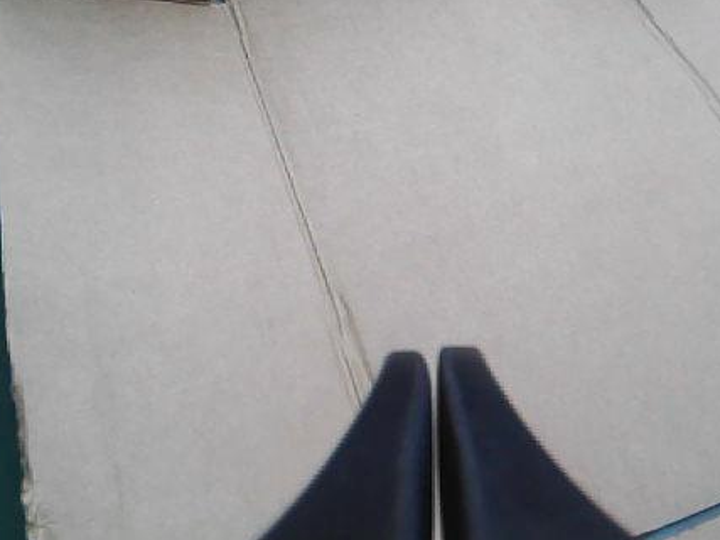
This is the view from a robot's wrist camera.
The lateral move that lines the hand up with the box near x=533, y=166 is 0.044 m right.
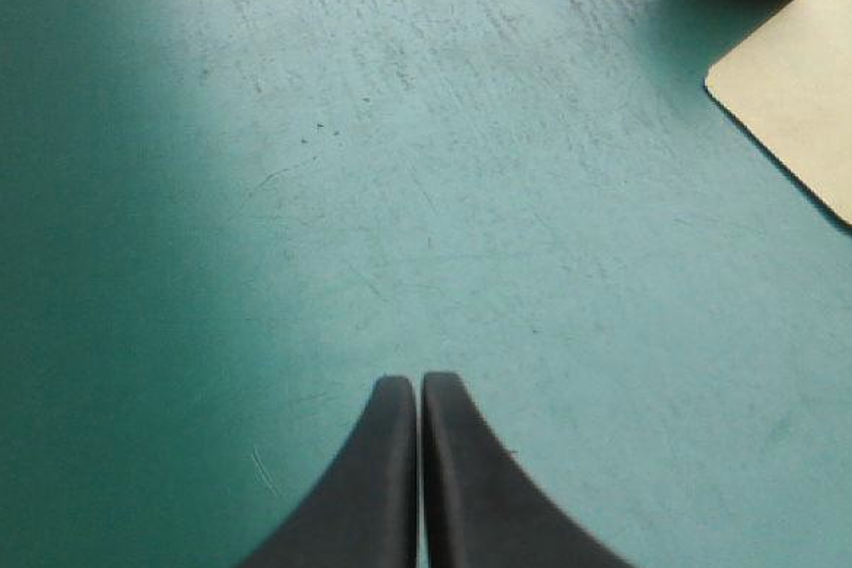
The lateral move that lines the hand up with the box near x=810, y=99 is 0.205 m right.
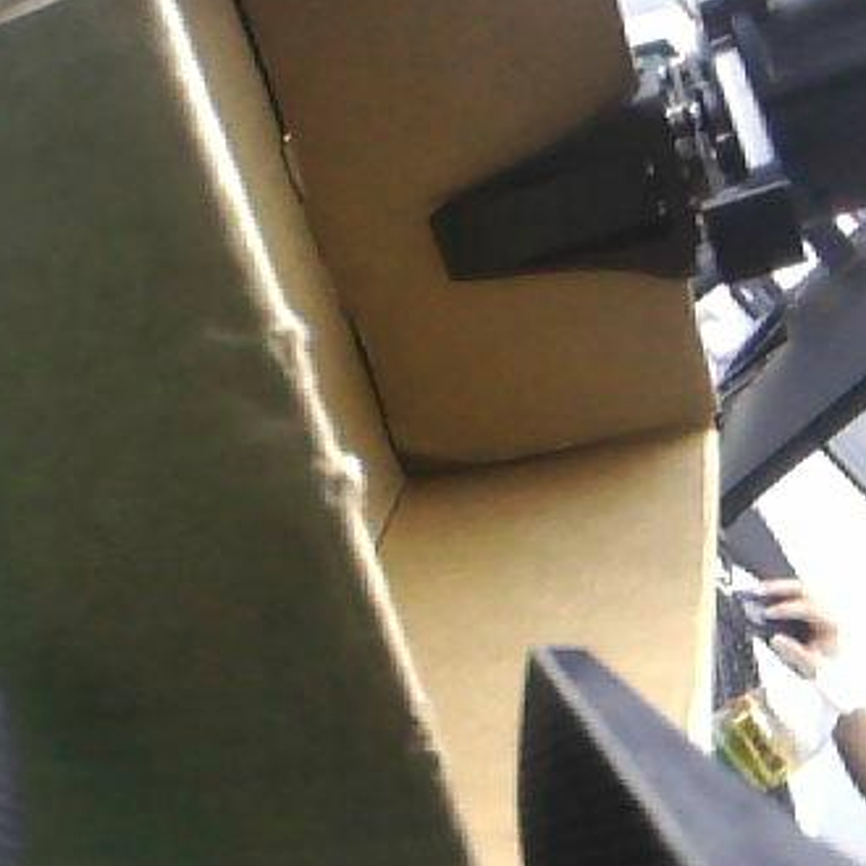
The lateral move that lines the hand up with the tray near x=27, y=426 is 0.022 m left.
